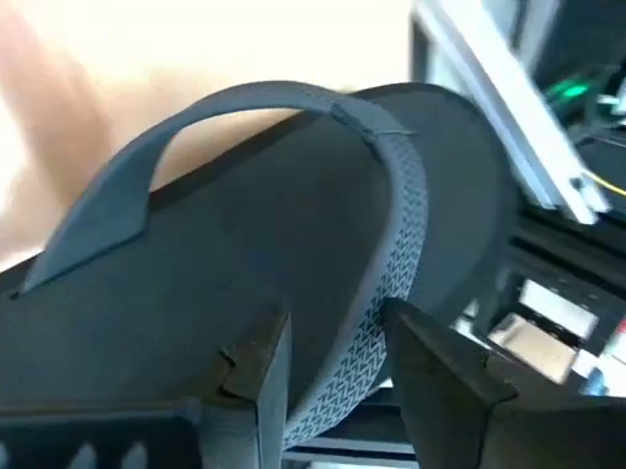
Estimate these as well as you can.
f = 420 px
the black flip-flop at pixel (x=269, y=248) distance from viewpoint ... 14 centimeters
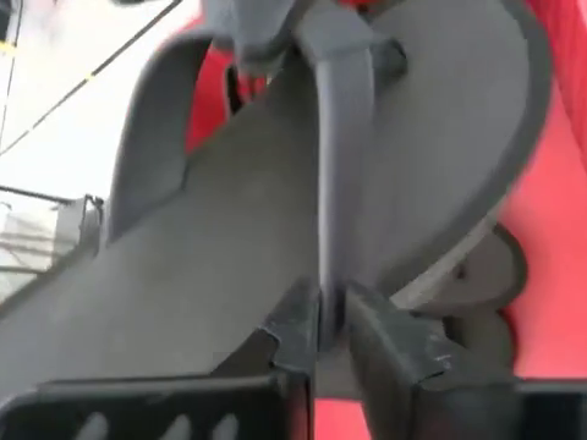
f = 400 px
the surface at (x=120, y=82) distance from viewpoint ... 311 centimeters
